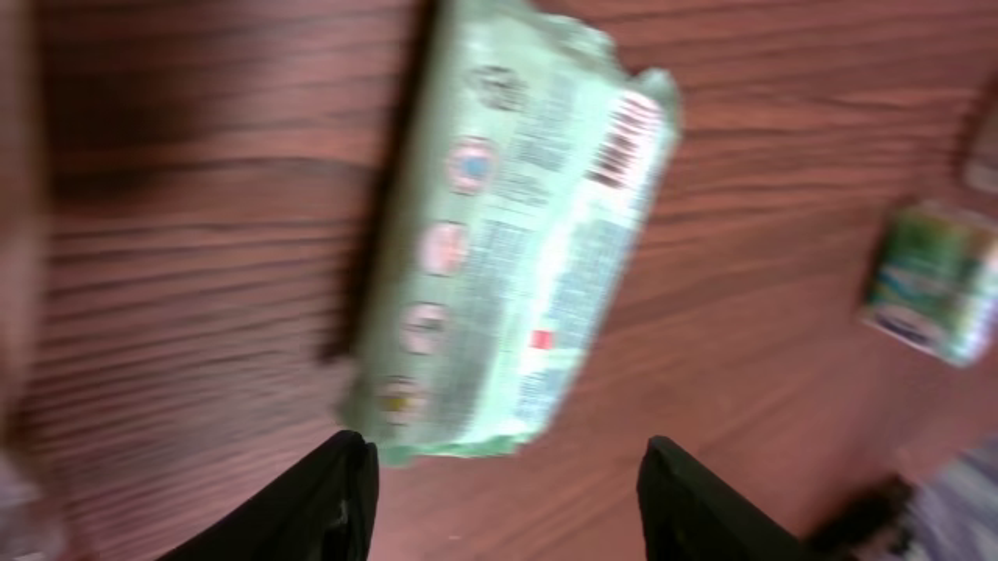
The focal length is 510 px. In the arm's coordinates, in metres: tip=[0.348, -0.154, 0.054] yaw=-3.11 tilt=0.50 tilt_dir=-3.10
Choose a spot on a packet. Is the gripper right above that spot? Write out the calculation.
Packet: pixel (933, 289)
Spot straight below the gripper: (413, 344)
Offset right in the image: about 0.273 m
Offset up in the image: about -0.042 m (as if seen from straight overhead; perspective puts the point's pixel above the landing spot)
Image right, in the arm's axes = (cos(yaw), sin(yaw)) = (cos(-3.11), sin(-3.11)) = (-1.000, -0.032)
Image up, in the arm's axes = (-sin(yaw), cos(yaw)) = (0.032, -1.000)
Move = offset right * image right + offset up * image up = 0.273 * (-1.000, -0.032) + (-0.042) * (0.032, -1.000) = (-0.274, 0.033) m
Goal = tip + move = (0.348, -0.154) + (-0.274, 0.033) = (0.074, -0.121) m
Length of the move = sqrt((-0.274)^2 + 0.033^2) = 0.276 m
Lined up (within 0.02 m)? 0.276 >= 0.02, so no
